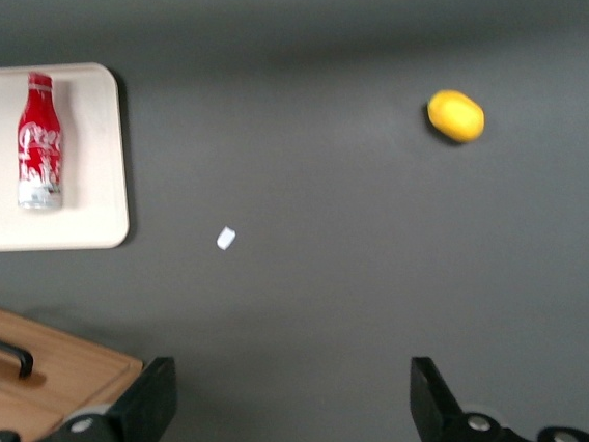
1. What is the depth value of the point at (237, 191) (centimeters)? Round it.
59 cm
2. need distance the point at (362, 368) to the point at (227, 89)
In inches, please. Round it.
18 in
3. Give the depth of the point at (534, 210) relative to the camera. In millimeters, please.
552 mm
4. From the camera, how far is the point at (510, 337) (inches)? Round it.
22 in
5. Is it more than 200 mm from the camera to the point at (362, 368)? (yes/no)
yes
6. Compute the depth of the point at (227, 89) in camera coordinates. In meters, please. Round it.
0.58 m
